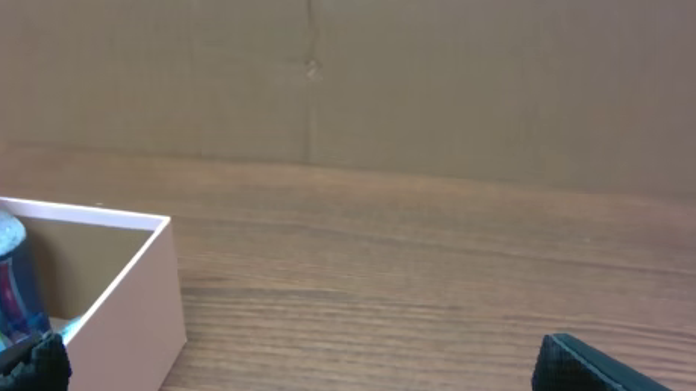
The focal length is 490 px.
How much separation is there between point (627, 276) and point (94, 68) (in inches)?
25.04

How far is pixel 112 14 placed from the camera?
1.872 ft

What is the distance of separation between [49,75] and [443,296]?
0.57m

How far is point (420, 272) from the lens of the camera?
0.45 m

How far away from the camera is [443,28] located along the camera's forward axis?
1.821ft

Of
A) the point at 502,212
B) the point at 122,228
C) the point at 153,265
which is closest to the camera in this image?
the point at 153,265

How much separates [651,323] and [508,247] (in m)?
0.13

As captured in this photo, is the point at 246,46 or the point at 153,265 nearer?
the point at 153,265

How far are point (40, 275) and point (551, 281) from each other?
0.41 metres

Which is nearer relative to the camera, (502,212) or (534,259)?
(534,259)

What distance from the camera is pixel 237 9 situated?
1.839ft

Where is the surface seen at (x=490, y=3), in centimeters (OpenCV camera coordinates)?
(15.1, -20.6, 54.0)

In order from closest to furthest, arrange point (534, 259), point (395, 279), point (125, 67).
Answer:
point (395, 279) < point (534, 259) < point (125, 67)

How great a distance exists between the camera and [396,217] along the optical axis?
535 mm

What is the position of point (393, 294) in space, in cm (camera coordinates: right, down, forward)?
(3.6, 8.2, 41.8)

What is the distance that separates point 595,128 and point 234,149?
1.426ft

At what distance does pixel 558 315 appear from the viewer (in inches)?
16.04

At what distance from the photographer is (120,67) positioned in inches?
23.63

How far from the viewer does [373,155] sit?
2.064 feet

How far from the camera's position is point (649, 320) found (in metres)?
0.41

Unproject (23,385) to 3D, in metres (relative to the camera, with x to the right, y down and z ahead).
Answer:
(-0.054, 0.032, 0.077)

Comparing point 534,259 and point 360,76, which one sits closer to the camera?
point 534,259

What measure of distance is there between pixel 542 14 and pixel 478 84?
95 millimetres
